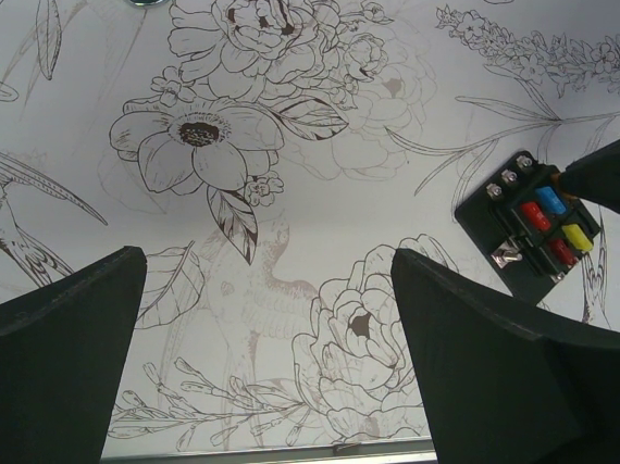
Euclidean distance to the blue fuse at (x=550, y=202) from fingertips: 0.218 m.
jaw tip to the red fuse at (x=531, y=211) distance: 0.207 m.
